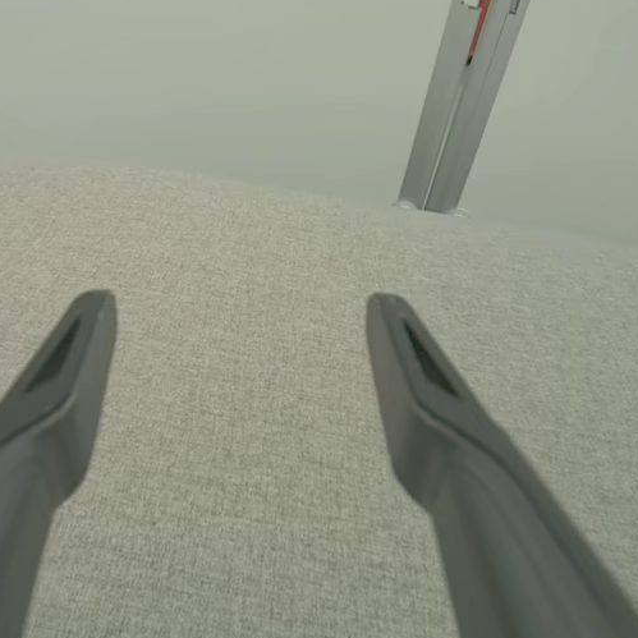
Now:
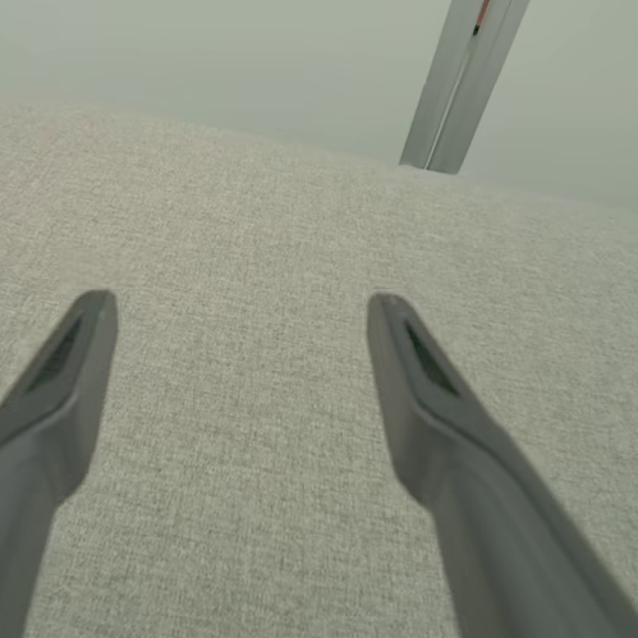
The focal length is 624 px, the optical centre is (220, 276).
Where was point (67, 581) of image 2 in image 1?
[64, 634]
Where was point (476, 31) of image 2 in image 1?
[469, 62]
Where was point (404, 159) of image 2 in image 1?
[402, 198]
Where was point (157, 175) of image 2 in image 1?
[154, 229]
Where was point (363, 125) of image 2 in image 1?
[360, 165]
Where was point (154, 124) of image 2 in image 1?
[151, 177]
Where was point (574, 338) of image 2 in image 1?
[561, 376]
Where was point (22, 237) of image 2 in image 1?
[24, 295]
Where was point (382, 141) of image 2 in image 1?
[378, 182]
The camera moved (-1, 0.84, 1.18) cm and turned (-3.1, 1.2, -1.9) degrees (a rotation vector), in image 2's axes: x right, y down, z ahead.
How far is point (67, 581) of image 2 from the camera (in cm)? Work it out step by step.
In image 1: (64, 634)
Lens distortion: too large to triangulate
Estimated depth: about 17.6 cm
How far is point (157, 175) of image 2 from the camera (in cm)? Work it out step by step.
In image 1: (154, 229)
Lens distortion: small
Without the rotation = (154, 229) rotated by (3.1, -1.2, 1.9) degrees = (143, 192)
Parallax in y = 192 - 175 = 17 px
Pixels from centre = 192 - 276 = -84 px
Depth = (focal length * move down - pixels from centre * move ahead) / parallax = (624 * 0.84 - (-84) * 1.18) / 17 = (524.16 - (-99.12)) / 17 = 623.28 / 17 = 36.7 cm
